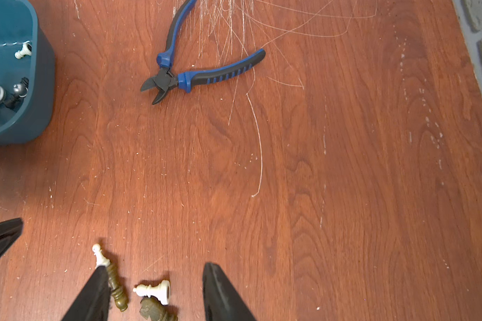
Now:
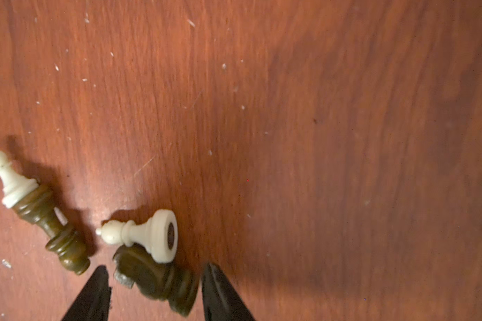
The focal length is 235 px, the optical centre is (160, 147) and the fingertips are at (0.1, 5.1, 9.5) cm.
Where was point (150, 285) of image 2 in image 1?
[156, 319]
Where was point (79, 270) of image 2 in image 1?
[122, 308]
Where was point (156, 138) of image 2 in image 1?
[165, 247]
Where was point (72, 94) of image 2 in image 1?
[133, 223]
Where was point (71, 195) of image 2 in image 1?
[123, 270]
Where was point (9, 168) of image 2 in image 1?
[100, 252]
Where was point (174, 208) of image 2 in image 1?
[169, 280]
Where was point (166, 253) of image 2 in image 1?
[166, 300]
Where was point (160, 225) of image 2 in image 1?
[164, 286]
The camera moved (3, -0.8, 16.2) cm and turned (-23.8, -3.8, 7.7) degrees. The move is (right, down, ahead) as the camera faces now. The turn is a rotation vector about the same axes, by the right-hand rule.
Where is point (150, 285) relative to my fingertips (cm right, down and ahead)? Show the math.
Match in image 1: (156, 319)
Lens distortion: small, but non-square pixels can throw off triangulation
Depth by eye ≈ 9.6 cm
Right of the camera ≈ -0.4 cm
Down from the camera ≈ 5.3 cm
Offset = (right, down, depth) - fingertips = (-0.4, 5.3, 9.6) - (0.1, 5.1, 9.5) = (-0.5, 0.2, 0.1) cm
Between the fingers? yes
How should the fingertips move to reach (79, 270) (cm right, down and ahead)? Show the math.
Match in image 1: (122, 308)
Lens distortion: small, but non-square pixels can throw off triangulation
Depth by eye ≈ 10.8 cm
Right of the camera ≈ -3.7 cm
Down from the camera ≈ 5.3 cm
Offset = (right, down, depth) - fingertips = (-3.7, 5.3, 10.8) - (0.1, 5.1, 9.5) = (-3.8, 0.2, 1.3) cm
Between the fingers? maybe
